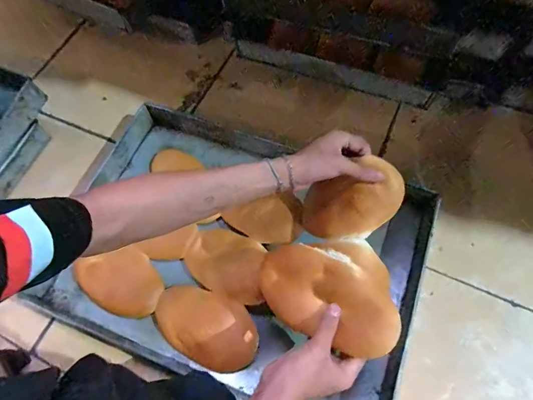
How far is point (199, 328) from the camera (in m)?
0.54
